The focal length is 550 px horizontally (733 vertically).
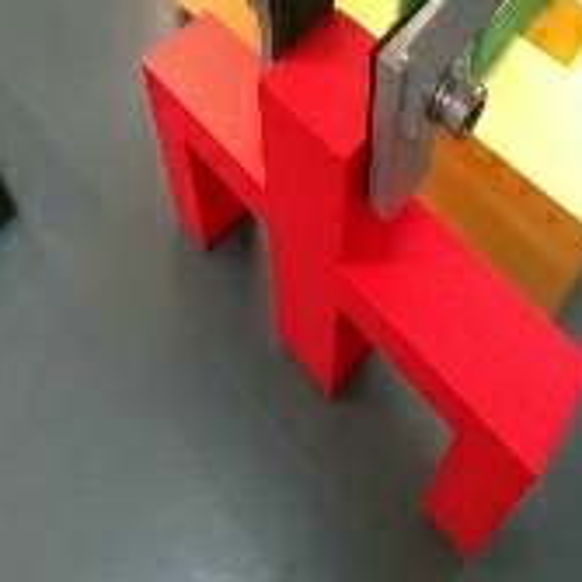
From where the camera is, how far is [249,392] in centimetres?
21.2

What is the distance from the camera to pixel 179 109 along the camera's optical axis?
19.5 centimetres

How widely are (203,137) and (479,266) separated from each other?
9.8 cm

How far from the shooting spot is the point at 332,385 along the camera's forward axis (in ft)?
0.668

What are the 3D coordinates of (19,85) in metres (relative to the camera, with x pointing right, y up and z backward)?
(-0.138, 0.079, -0.277)

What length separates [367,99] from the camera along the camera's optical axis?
13.9 cm

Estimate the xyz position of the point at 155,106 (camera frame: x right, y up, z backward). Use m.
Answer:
(-0.053, 0.054, -0.211)

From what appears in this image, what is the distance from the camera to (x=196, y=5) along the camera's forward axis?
0.281 m

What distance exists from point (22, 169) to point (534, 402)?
231 millimetres

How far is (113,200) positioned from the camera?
0.814 feet

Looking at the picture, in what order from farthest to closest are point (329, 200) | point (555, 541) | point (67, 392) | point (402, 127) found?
point (67, 392)
point (555, 541)
point (329, 200)
point (402, 127)

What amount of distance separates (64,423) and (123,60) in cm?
14.7

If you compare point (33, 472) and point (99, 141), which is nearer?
point (33, 472)

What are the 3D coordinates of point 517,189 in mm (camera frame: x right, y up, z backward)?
(80, 27, -187)

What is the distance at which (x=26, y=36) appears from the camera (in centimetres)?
29.1

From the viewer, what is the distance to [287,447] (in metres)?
0.203

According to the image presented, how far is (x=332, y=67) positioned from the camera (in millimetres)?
144

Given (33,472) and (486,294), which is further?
(33,472)

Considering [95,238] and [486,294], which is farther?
[95,238]

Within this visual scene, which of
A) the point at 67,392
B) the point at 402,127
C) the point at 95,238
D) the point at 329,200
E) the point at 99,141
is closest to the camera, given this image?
the point at 402,127

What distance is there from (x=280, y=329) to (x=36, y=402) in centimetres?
9.5

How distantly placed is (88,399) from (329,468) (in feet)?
0.306

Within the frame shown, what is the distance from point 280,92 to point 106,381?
12.0cm
